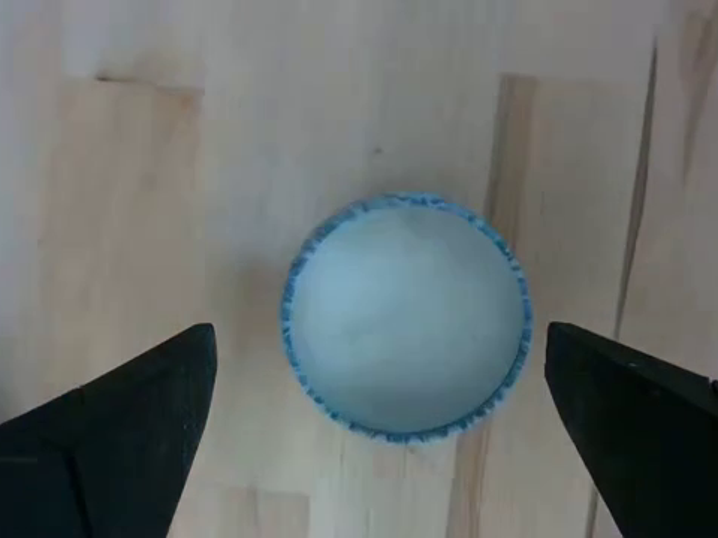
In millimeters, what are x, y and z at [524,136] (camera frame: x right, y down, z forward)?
(50, -40, 148)

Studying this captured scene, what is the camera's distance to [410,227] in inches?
4.64

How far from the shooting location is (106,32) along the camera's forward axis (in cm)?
14.2

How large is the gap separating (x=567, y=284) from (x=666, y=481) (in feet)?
0.276

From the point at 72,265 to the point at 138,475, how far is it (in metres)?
0.099

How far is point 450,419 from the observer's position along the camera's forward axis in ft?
0.399

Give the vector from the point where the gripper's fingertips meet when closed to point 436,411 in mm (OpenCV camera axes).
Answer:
(12, 17, 13)

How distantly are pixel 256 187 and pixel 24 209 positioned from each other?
7.2 centimetres

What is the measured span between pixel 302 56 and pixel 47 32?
0.076 metres

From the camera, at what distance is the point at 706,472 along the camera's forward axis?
0.067 meters

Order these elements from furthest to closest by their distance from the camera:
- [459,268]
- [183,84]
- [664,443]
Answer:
[183,84] → [459,268] → [664,443]

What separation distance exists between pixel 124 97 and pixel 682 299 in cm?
18.2

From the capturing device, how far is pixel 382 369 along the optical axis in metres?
0.122

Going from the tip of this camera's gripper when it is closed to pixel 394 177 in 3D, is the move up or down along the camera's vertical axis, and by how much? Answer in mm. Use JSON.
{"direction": "up", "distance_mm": 47}

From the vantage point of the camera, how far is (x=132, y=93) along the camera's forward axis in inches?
5.65

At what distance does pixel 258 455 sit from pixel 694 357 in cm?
14.1

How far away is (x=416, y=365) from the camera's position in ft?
0.400

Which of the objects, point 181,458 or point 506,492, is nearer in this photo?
point 181,458

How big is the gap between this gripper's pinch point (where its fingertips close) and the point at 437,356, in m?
0.017

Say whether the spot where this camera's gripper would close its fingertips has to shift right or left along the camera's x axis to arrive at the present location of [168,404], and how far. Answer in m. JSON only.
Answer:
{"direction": "left", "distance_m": 0.040}

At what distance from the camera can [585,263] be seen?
0.151 m

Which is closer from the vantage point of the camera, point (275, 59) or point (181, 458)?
point (181, 458)

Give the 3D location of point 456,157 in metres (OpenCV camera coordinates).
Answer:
(0.029, -0.034, 0.148)

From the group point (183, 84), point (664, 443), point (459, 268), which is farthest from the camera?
point (183, 84)

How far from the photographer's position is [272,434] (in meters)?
0.153

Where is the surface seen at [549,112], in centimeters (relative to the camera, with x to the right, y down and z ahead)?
(5.7, -4.7, 14.7)

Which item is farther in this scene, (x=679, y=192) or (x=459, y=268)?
(x=679, y=192)
